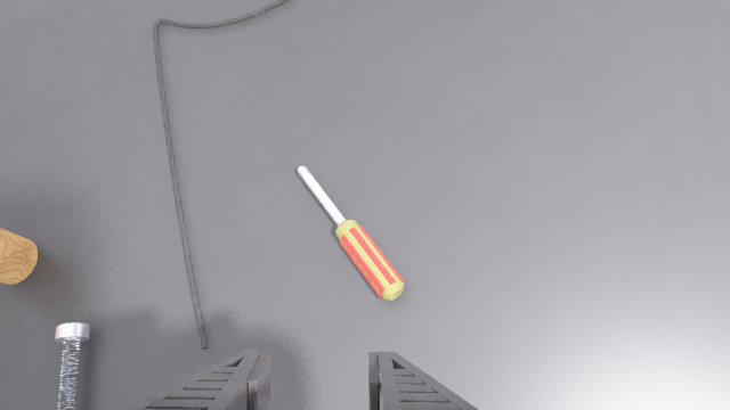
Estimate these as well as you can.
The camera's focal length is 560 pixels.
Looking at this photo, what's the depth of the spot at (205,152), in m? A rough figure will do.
0.47 m.

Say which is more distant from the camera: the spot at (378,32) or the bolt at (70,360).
The spot at (378,32).

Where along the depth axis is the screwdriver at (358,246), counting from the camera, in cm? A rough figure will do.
39 cm.

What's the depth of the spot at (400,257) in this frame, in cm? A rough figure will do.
40 cm.

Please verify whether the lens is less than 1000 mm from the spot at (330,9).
Yes.

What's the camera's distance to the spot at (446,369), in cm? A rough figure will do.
36 cm.

